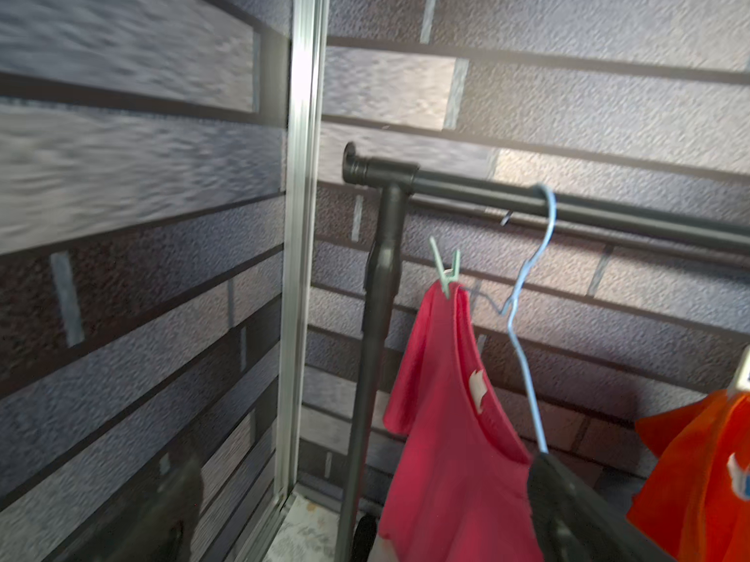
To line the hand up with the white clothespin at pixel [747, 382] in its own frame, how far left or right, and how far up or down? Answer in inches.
right: 13.1 inches, down: 4.5 inches
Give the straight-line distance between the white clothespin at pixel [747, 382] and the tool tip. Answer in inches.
15.1 inches
